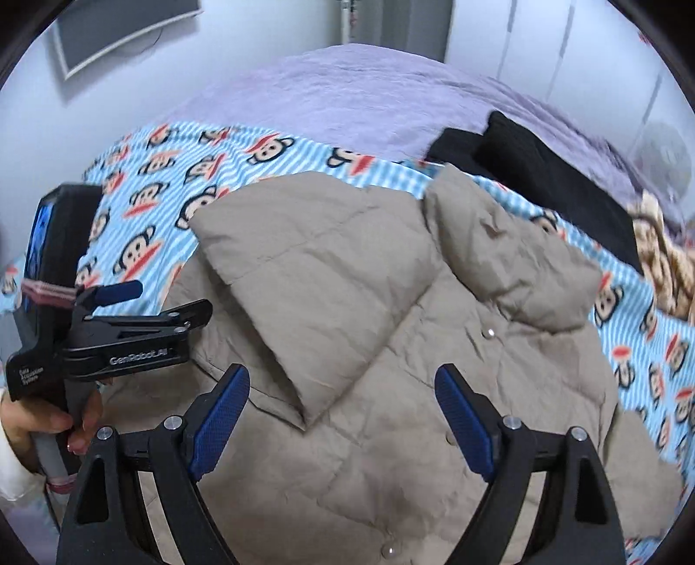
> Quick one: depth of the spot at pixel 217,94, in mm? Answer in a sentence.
The spot at pixel 217,94 sits about 501 millimetres away.
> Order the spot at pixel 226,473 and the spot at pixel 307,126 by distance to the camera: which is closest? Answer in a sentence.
Pretty sure it's the spot at pixel 226,473.
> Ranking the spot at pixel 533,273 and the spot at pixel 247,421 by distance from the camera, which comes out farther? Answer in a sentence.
The spot at pixel 533,273 is the more distant one.
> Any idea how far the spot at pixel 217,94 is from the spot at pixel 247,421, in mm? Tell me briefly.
Somewhere around 738 millimetres.
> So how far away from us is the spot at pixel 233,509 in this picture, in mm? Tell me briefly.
Close to 163 millimetres.
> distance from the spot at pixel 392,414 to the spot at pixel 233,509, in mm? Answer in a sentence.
I'd say 161 millimetres.
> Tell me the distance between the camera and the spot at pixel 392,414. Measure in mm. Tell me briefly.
Roughly 189 millimetres.
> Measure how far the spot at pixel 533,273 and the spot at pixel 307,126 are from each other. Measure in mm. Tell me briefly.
Somewhere around 441 millimetres.
